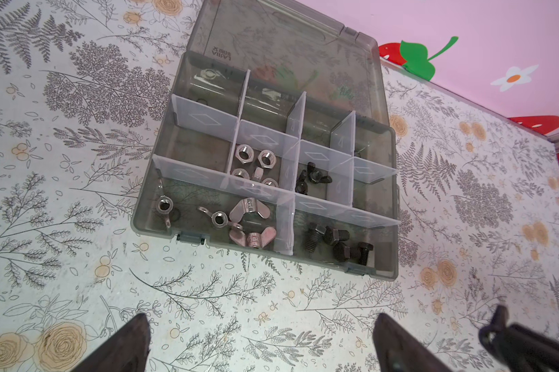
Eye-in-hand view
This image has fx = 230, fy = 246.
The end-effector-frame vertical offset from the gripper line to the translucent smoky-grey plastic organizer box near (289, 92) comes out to 66 millimetres up.
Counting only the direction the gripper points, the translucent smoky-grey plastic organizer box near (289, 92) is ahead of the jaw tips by 255 millimetres.
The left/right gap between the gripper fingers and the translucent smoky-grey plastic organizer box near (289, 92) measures 37 millimetres right.
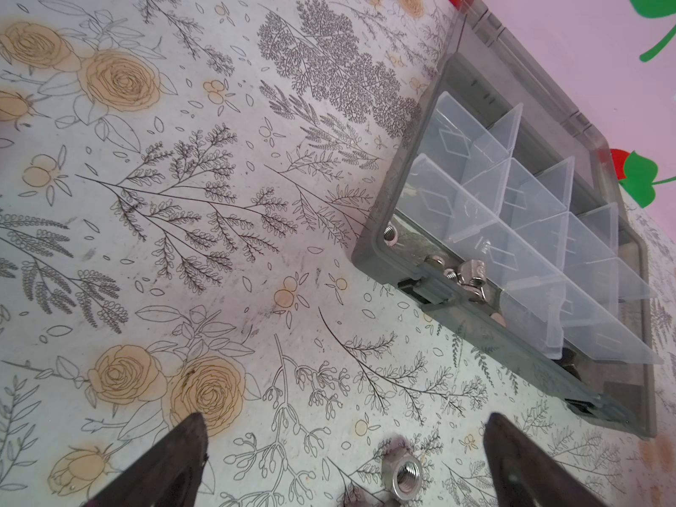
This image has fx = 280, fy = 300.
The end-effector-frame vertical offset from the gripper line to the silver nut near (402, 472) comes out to 108 millimetres down.
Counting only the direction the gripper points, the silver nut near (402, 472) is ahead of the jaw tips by 48 millimetres.
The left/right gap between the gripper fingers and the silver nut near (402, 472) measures 38 millimetres right.
